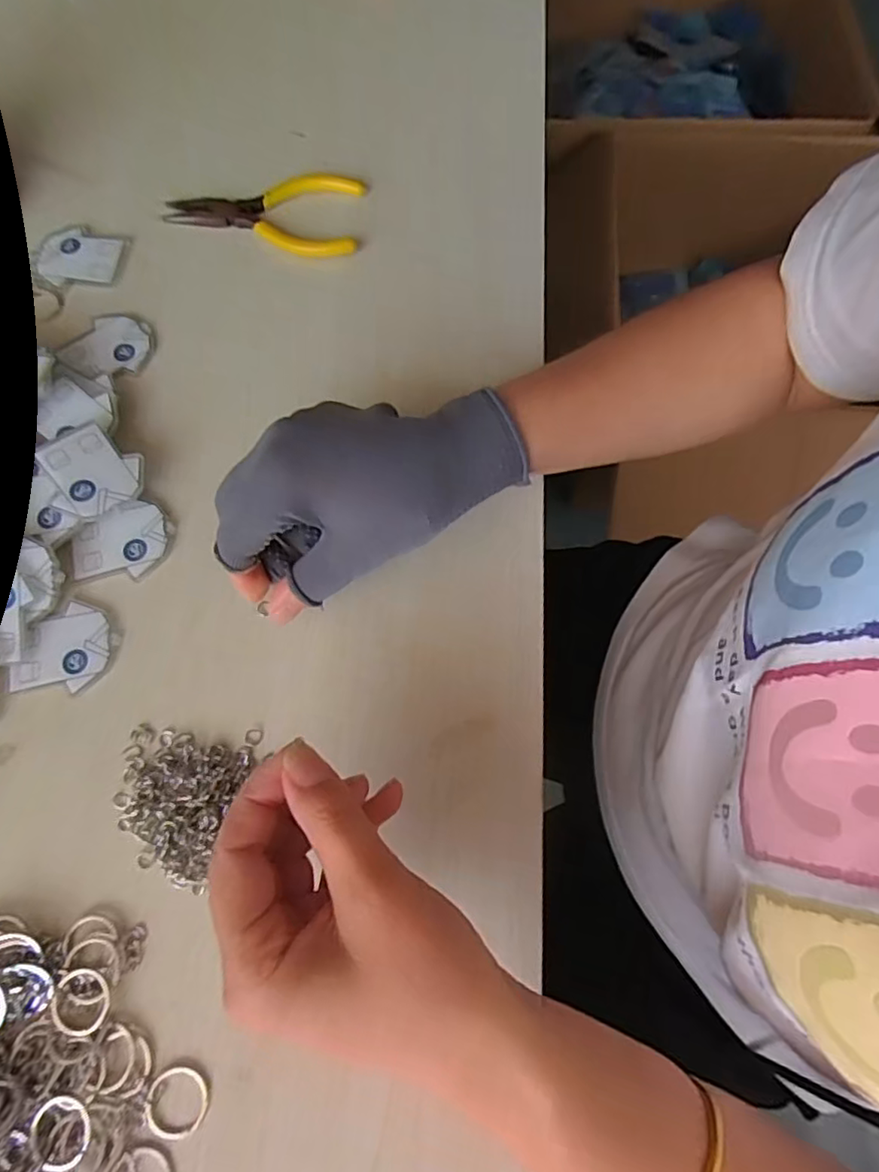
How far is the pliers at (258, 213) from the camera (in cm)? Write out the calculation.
Edge pixels: (163, 214), (359, 245)
True span across the view ≈ 12.7 cm
Span in pixels = sqrt((359 - 163)^2 + (245 - 214)^2) = 198 px
Focal length ≈ 600 px
Distance = focal length * true span / span in pixels = 600 * 12.7 / 198 = 38.5 cm
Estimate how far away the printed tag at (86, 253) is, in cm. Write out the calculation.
Edge pixels: (31, 257), (126, 256)
True span across the view ≈ 6.0 cm
Span in pixels = sqrt((126 - 31)^2 + (257 - 256)^2) = 95 px
Distance = focal length * true span / span in pixels = 600 * 6.0 / 95 = 37.9 cm
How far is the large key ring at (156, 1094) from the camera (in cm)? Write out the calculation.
Edge pixels: (176, 1064), (176, 1142)
True span across the view ≈ 3.2 cm
Span in pixels = 1142 - 1064 = 78 px
Distance = focal length * true span / span in pixels = 600 * 3.2 / 78 = 24.6 cm
